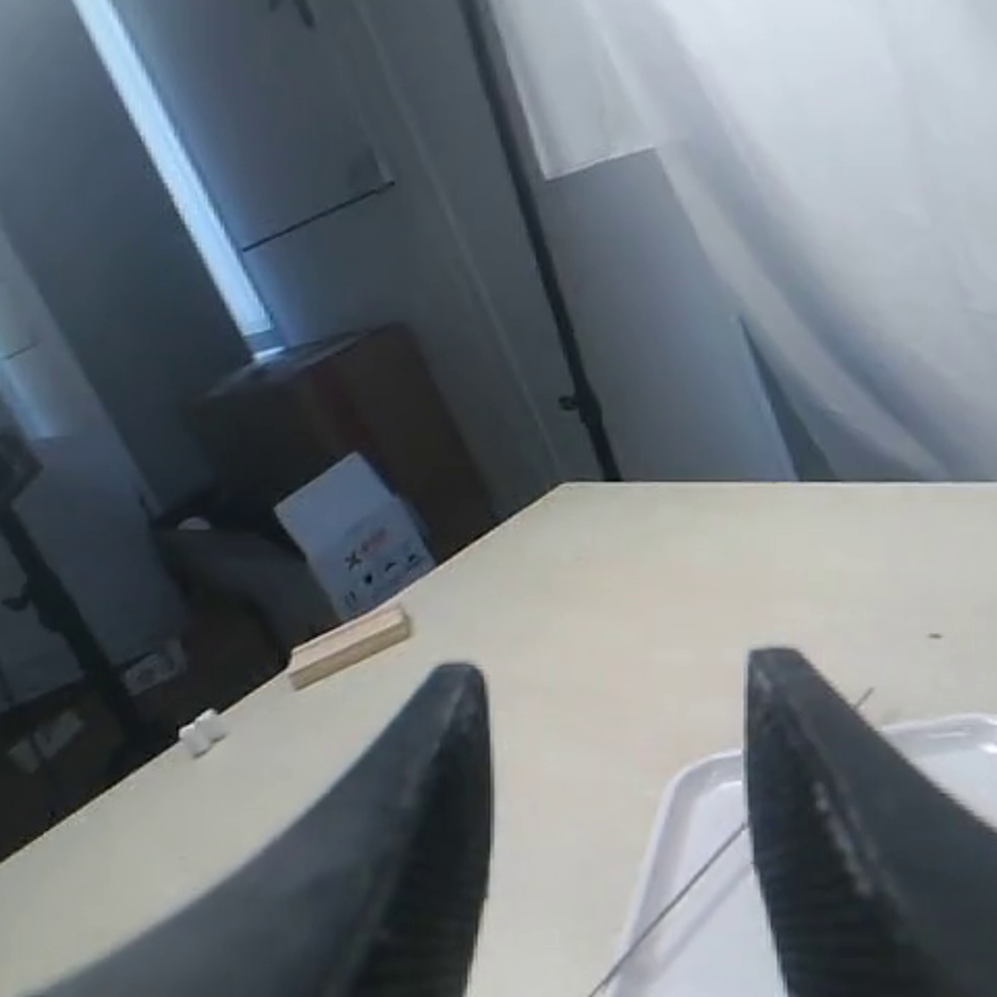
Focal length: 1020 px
Question: to reach the tray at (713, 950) the gripper should move how much each direction in its frame
1: right 5 centimetres, down 30 centimetres, forward 26 centimetres 2: right 5 centimetres, up 30 centimetres, forward 26 centimetres 3: left 5 centimetres, down 30 centimetres, forward 26 centimetres 4: left 5 centimetres, up 30 centimetres, forward 26 centimetres
Answer: 1: right 5 centimetres, down 30 centimetres, forward 26 centimetres

